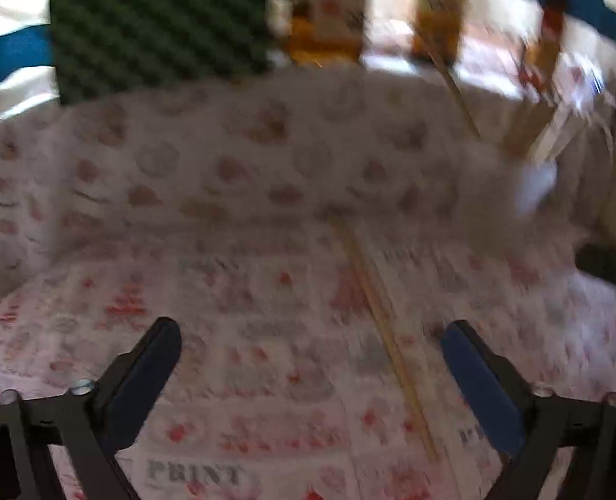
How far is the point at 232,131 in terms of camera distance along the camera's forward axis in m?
0.23

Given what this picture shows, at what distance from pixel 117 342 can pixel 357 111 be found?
26.1 cm

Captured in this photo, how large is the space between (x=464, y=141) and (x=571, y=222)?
0.772 ft

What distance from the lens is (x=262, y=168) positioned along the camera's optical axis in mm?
258

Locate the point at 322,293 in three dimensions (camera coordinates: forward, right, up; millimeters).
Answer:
(237, 11, -33)

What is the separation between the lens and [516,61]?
310mm

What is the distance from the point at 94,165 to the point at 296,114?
0.18 metres

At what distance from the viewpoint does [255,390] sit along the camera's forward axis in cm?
17.4

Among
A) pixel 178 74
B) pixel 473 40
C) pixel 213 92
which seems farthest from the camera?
pixel 473 40

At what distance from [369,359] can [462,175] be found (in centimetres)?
20.1

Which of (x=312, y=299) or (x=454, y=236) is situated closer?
(x=312, y=299)

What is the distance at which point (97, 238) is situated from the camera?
0.884 ft

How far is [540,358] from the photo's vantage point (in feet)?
0.60

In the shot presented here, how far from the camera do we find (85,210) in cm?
24.4

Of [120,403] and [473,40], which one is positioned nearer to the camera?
[120,403]

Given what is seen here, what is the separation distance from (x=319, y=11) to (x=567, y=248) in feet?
1.22

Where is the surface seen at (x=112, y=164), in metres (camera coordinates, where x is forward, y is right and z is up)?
(0.223, -0.167, 0.070)

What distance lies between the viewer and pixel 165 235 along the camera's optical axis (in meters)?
0.28

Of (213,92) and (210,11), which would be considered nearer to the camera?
(210,11)

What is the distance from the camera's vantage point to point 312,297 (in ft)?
0.76

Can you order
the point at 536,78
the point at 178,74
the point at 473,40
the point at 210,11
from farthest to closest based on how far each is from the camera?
the point at 473,40 > the point at 536,78 > the point at 178,74 > the point at 210,11

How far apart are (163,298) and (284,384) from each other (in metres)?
0.12

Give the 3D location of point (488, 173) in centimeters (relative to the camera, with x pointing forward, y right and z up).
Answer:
(23.2, 15.4, 6.3)
